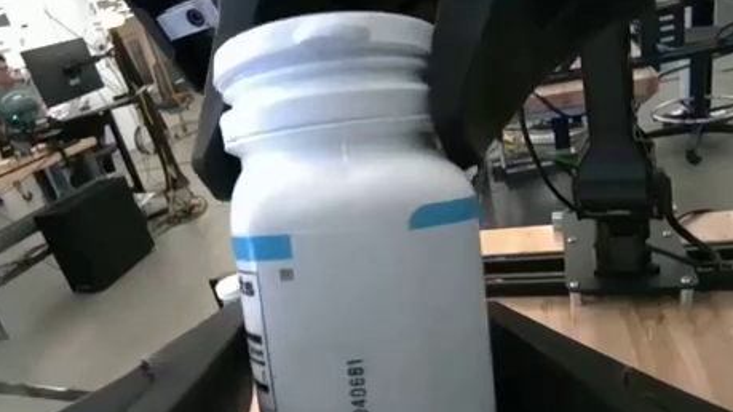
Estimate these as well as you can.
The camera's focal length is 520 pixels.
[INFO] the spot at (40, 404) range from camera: 209.8 cm
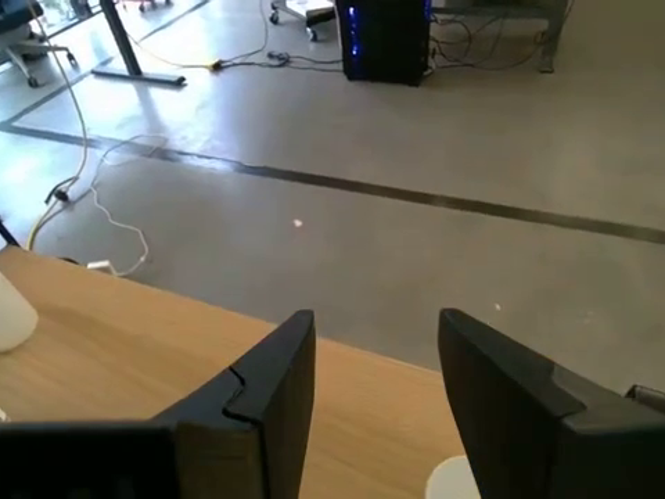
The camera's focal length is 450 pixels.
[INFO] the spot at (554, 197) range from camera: 178.4 cm
